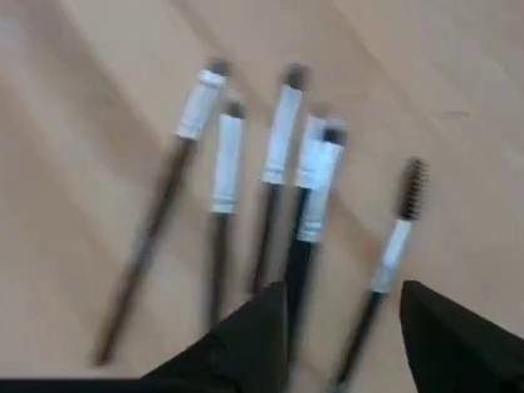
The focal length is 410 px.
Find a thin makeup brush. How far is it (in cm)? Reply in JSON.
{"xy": [212, 77], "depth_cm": 17.2}
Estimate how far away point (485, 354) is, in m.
0.066
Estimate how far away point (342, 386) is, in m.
0.158
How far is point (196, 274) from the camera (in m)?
0.170
